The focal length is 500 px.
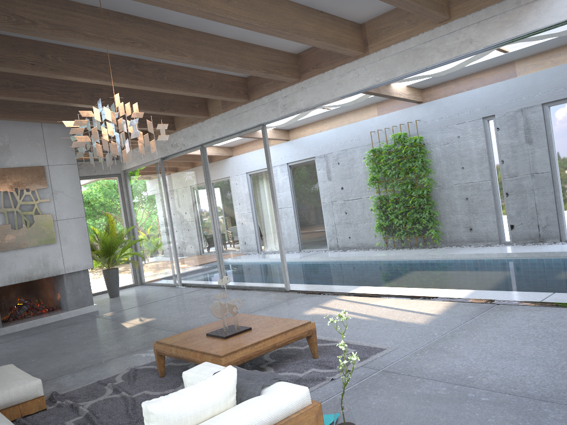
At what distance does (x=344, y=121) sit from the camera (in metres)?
12.3

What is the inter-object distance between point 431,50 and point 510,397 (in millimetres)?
3872

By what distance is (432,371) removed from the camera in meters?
3.81

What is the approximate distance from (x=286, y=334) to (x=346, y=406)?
1.57m

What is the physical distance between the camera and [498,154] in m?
9.51

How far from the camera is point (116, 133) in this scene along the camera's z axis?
382 centimetres

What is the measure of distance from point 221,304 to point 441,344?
1991 mm

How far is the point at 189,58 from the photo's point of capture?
5.90 m

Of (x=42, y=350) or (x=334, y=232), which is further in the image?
(x=334, y=232)

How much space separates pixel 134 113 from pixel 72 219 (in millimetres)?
5709

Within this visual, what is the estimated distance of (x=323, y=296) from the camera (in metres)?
7.28

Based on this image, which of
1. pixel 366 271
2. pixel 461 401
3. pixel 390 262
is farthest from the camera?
pixel 390 262

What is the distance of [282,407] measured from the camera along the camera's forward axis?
2394mm

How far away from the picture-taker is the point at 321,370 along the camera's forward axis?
164 inches

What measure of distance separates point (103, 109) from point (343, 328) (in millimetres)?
3279

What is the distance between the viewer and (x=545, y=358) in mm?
3740

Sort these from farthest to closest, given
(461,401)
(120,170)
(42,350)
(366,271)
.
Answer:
1. (120,170)
2. (366,271)
3. (42,350)
4. (461,401)

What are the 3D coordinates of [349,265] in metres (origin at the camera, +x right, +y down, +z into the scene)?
(1.38, 1.10, 10.37)

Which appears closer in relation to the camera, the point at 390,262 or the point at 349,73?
the point at 349,73

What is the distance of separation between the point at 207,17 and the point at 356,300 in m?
3.98

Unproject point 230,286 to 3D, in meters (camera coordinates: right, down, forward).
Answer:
(-0.99, 1.39, 9.31)

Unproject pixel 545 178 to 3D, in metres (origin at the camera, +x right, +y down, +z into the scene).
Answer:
(4.69, -0.61, 8.91)

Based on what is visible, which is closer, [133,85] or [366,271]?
[133,85]
